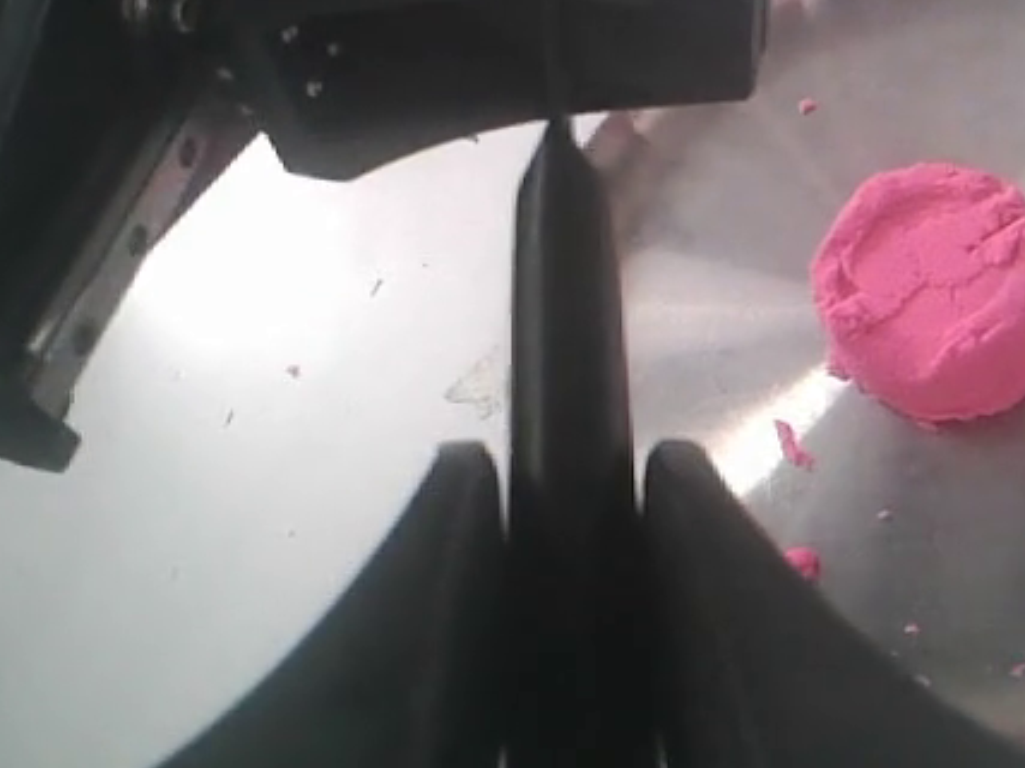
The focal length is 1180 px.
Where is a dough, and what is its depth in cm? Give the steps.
Pixel: (951, 294)
Endpoints: (883, 399), (1009, 183)
Span in the image = sqrt((1009 - 883)**2 + (399 - 183)**2) = 250 px
Real span ~ 6.8 cm
Distance = focal length * real span / span in the image = 1180 * 6.8 / 250 = 32.1 cm
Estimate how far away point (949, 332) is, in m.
0.310
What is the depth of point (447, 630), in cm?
8.0
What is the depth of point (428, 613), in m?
0.082
